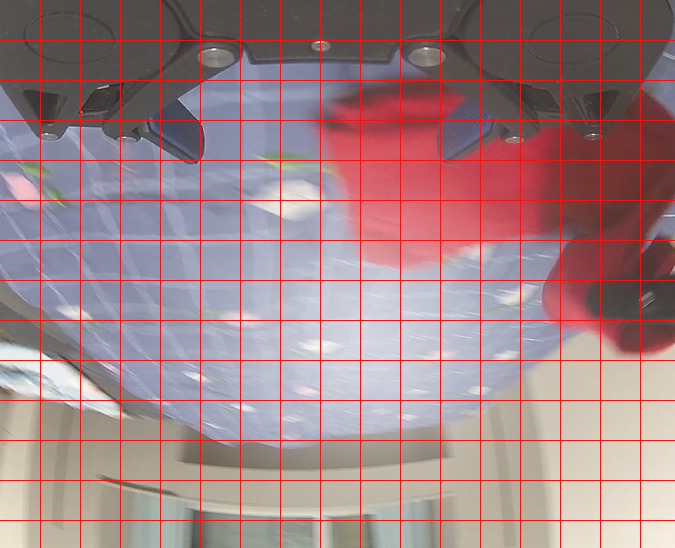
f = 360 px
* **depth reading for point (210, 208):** 267 millimeters
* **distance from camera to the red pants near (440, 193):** 252 millimeters
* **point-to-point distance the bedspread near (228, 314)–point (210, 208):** 172 millimeters
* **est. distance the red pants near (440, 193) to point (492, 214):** 56 millimeters
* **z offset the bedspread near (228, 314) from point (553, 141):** 180 millimeters
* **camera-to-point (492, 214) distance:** 273 millimeters
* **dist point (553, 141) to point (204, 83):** 246 millimeters
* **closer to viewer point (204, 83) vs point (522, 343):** point (204, 83)
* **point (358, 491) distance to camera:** 1472 millimeters
